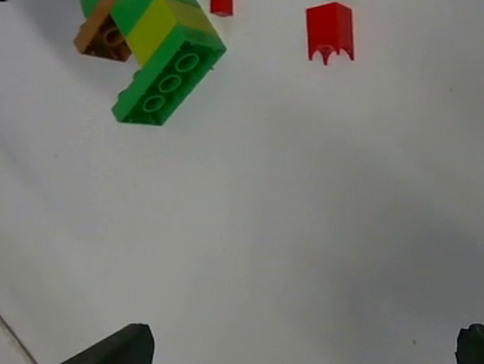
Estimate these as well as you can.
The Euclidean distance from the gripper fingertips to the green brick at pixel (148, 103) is 7.8in.
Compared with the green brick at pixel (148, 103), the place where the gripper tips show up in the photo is lower.
